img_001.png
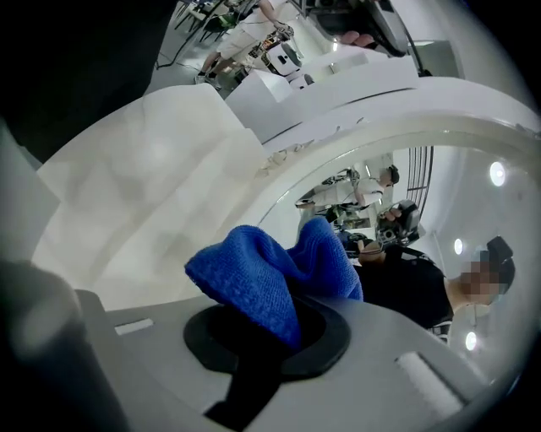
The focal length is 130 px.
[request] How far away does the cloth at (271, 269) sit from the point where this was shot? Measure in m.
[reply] 0.071 m
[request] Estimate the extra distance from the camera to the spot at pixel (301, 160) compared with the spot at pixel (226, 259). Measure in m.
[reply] 0.164 m
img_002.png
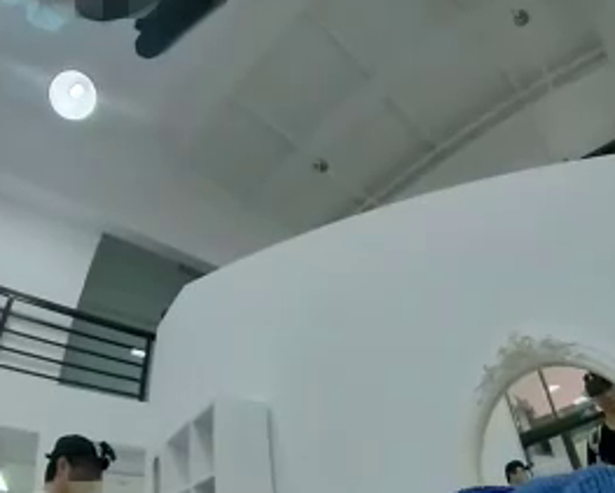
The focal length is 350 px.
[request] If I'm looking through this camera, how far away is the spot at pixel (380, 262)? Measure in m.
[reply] 1.421 m
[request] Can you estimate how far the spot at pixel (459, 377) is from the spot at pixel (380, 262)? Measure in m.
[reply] 0.638 m
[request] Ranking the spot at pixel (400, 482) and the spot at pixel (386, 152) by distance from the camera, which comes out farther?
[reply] the spot at pixel (386, 152)
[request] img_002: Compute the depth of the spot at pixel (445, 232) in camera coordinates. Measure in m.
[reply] 1.212 m
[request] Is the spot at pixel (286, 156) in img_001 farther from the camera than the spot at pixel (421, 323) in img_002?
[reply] no
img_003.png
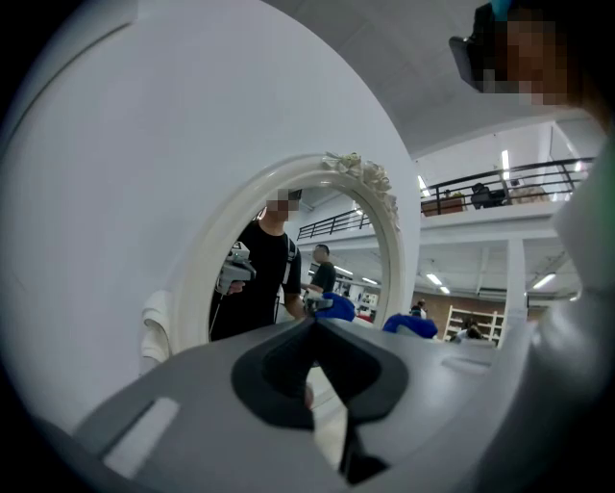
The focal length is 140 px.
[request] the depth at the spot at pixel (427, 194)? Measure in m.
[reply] 2.518 m
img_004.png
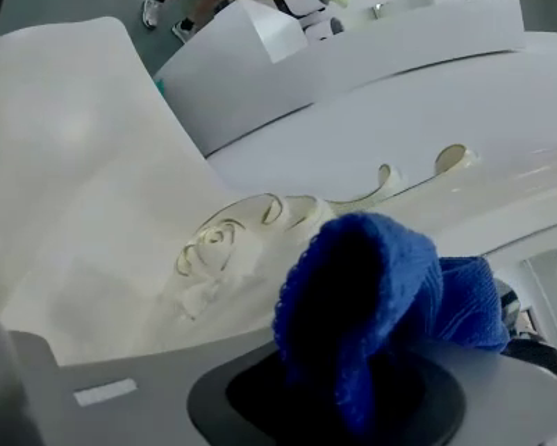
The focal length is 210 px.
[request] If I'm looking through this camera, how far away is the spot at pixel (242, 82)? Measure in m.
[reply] 0.956 m
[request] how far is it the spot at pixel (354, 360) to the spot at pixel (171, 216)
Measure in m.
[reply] 0.299 m
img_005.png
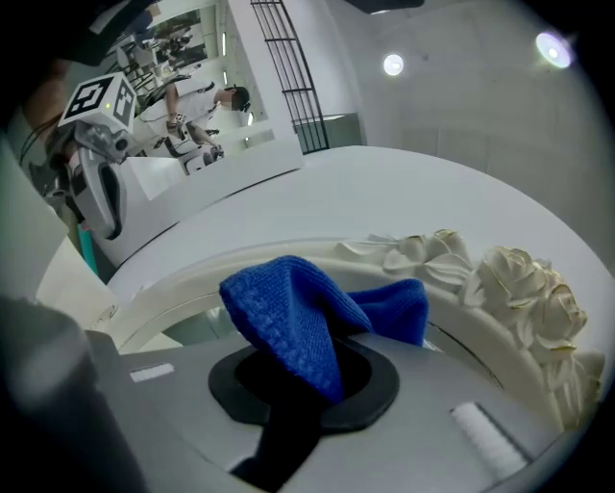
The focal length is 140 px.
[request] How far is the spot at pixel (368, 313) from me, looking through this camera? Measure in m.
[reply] 0.086 m
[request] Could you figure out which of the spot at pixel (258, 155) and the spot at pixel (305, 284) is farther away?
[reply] the spot at pixel (258, 155)
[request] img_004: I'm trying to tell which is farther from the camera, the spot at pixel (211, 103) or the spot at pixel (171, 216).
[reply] the spot at pixel (211, 103)
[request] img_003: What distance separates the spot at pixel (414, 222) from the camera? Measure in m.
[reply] 0.596 m
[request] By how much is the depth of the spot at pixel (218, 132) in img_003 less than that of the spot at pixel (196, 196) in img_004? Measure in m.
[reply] 0.177 m
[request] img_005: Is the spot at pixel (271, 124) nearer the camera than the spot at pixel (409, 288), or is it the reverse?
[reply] the spot at pixel (409, 288)
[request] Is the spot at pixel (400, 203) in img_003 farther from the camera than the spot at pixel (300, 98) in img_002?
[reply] no
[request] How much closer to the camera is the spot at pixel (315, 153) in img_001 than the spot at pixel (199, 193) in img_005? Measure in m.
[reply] 0.629 m
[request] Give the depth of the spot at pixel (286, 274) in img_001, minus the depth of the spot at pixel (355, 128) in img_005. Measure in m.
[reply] -3.232 m
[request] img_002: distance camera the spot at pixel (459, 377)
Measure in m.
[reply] 0.868 m
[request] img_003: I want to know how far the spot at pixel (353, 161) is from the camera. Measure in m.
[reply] 0.276 m
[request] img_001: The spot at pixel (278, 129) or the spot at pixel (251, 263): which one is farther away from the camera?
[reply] the spot at pixel (278, 129)
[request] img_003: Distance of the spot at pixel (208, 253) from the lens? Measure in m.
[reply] 0.155 m
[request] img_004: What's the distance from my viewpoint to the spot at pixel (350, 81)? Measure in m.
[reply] 0.794 m
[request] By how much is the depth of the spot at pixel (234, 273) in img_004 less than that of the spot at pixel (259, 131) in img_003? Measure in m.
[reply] 0.031 m
